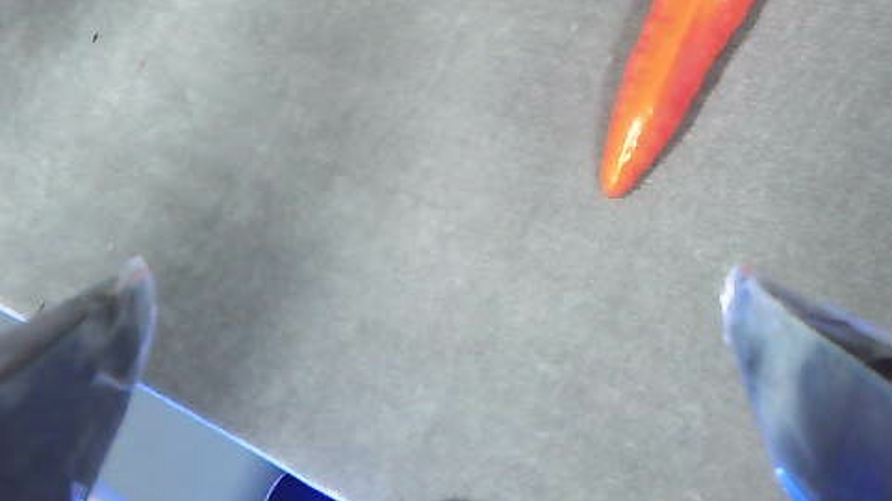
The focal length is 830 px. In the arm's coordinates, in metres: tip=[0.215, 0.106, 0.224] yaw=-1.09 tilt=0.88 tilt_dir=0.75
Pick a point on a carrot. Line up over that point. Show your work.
Carrot: pixel (694, 26)
Where the gripper would land: (607, 442)
Error right in the picture ≈ 0.051 m
Error up in the picture ≈ 0.154 m
Picture right, in the arm's axes = (cos(yaw), sin(yaw)) = (cos(-1.09), sin(-1.09)) = (0.462, -0.887)
Picture up, in the arm's axes = (-sin(yaw), cos(yaw)) = (0.887, 0.462)
Move = error right × picture right + error up × picture up = 0.051 × (0.462, -0.887) + 0.154 × (0.887, 0.462) = (0.160, 0.026) m
New position = tip + move = (0.215, 0.106) + (0.160, 0.026) = (0.375, 0.132) m
Length of the move = √(0.160² + 0.026²) = 0.162 m
Lined up already (within 0.02 m)? 0.162 ≥ 0.02, so no
